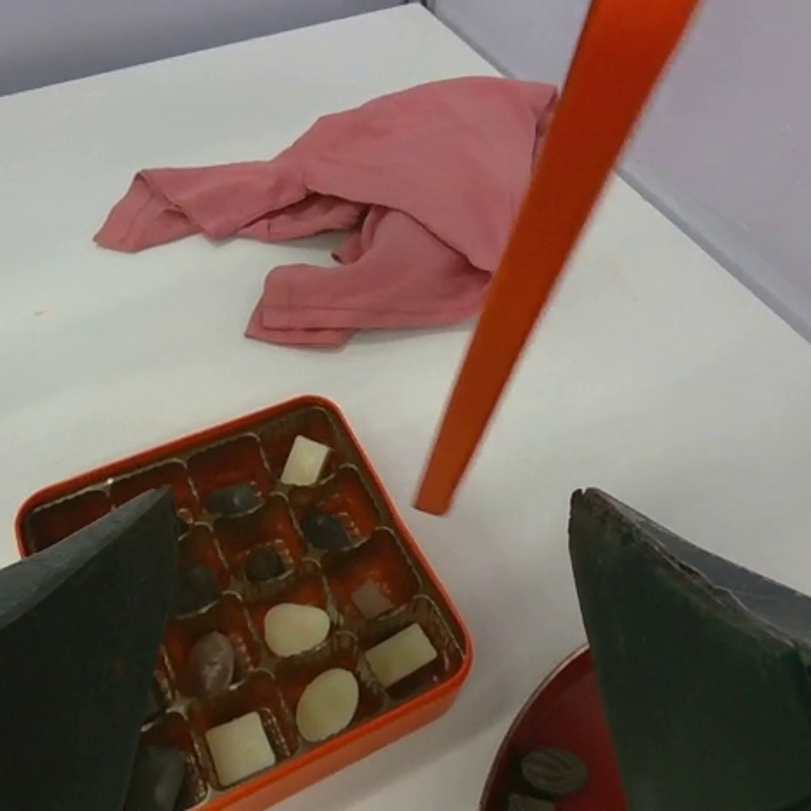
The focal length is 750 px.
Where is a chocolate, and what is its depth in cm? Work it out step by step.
Pixel: (553, 770)
Endpoints: (520, 772), (586, 772)
Apparent span = 586 − 520 = 66 px
Actual span ≈ 3.3 cm
Depth = focal length × actual span / apparent span = 750 × 3.3 / 66 = 37.5 cm
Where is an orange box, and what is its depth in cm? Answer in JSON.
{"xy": [233, 454], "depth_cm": 42.8}
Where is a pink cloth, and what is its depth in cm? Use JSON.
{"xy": [406, 172], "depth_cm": 56.9}
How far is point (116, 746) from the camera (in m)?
0.113
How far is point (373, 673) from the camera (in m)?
0.365
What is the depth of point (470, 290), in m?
0.542
